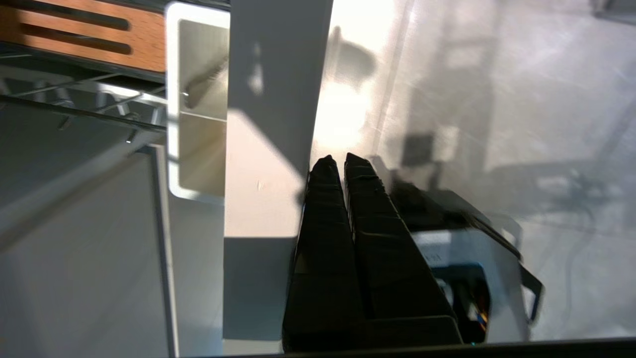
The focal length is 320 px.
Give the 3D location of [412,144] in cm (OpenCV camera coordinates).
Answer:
(25.8, -10.4, 86.6)

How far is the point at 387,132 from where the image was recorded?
33.68 inches

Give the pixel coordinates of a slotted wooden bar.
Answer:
[84, 32]

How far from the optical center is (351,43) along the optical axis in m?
0.77

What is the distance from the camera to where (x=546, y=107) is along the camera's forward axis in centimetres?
79.8

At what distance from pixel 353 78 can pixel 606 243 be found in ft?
3.00

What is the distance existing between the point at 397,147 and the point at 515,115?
303mm

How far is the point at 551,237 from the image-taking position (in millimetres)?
963

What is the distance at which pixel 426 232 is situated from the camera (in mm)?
699

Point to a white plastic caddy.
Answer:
(196,106)

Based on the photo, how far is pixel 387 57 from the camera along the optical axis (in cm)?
77.7

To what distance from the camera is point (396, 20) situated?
74.1 centimetres

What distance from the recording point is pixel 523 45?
744 millimetres

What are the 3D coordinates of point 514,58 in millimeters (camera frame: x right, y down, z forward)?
(470, -295, 757)

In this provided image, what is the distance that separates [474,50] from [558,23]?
0.18m

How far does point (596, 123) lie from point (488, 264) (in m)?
0.47
